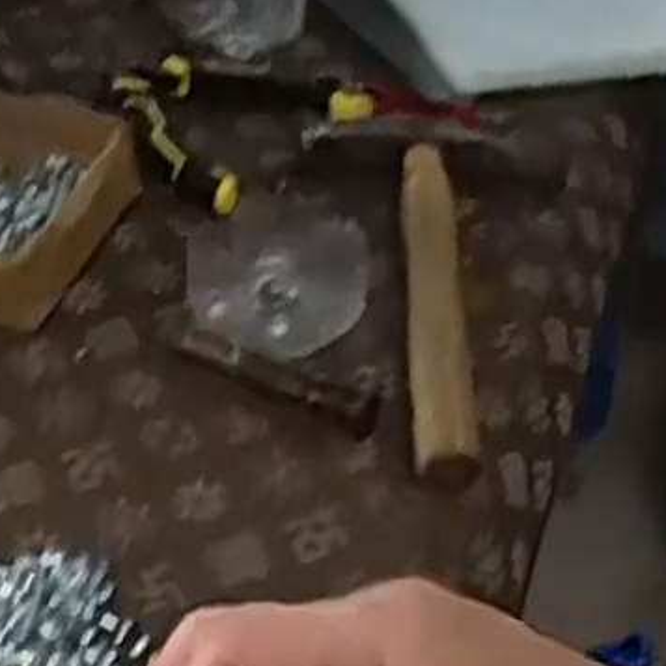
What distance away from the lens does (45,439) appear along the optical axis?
53.7cm

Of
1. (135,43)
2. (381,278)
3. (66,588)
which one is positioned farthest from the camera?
(135,43)

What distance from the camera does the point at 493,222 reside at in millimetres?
649

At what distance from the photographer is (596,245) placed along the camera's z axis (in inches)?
27.59

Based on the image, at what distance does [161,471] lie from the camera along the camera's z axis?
0.529m

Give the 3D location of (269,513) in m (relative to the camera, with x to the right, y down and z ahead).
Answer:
(-0.024, 0.068, 0.512)

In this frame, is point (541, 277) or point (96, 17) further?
point (96, 17)

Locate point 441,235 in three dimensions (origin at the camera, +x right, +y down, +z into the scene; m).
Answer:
(0.049, -0.043, 0.624)

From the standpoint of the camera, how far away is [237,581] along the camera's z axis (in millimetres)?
490

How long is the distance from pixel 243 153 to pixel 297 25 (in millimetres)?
104

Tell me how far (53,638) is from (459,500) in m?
0.163

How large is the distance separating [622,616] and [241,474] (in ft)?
3.341

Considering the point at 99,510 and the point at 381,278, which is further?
the point at 381,278

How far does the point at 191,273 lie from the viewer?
59.8 cm

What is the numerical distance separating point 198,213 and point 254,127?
6.3cm

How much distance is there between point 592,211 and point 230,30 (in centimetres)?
23.6

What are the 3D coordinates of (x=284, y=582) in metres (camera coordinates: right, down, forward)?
(-0.018, 0.090, 0.492)

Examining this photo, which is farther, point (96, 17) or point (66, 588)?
point (96, 17)

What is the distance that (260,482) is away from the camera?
0.523 meters

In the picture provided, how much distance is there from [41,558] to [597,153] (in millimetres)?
377

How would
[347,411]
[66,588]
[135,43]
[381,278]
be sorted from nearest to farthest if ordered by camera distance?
[66,588]
[347,411]
[381,278]
[135,43]

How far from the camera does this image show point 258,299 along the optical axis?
59.1 cm

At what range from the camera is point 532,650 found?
315 millimetres
